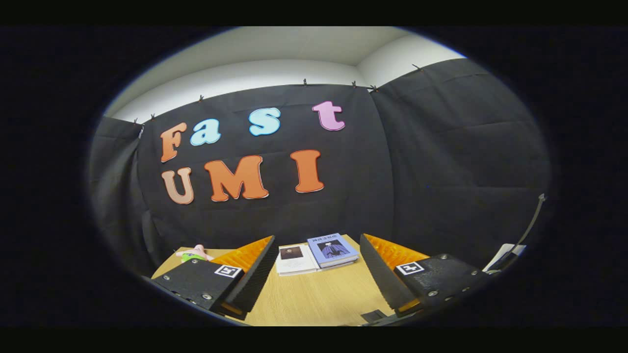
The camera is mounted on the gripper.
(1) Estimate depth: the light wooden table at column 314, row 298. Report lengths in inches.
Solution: 16.5
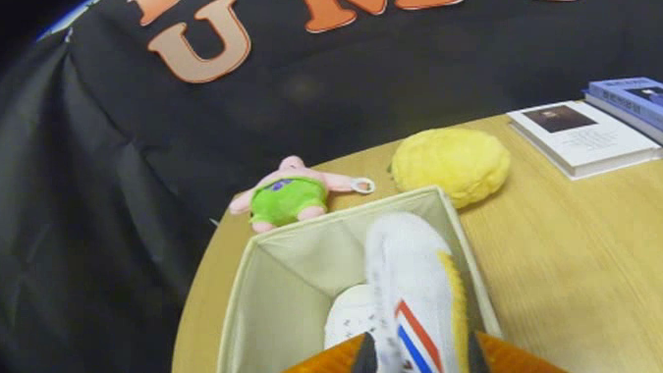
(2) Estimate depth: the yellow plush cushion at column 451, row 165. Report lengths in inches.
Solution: 15.2
